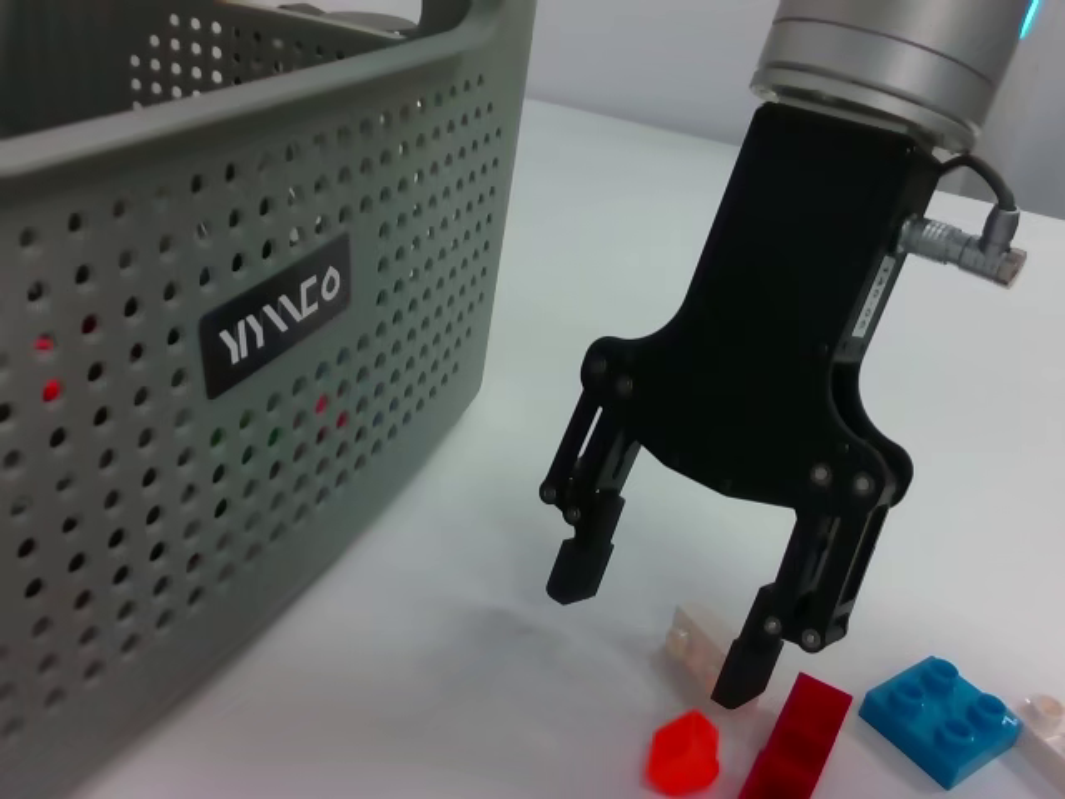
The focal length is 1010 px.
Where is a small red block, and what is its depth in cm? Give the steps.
Position in the image: (683, 751)
Edge pixels: (648, 754), (718, 751)
Span in the image = sqrt((718 - 648)**2 + (754 - 751)**2) = 70 px
Physical span ~ 1.8 cm
Distance from the camera = focal length * physical span / span in the image = 1010 * 1.8 / 70 = 26.0 cm
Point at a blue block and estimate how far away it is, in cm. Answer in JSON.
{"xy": [936, 721], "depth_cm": 28.7}
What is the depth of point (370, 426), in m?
0.30
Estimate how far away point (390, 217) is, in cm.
27.8
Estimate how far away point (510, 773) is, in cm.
26.3
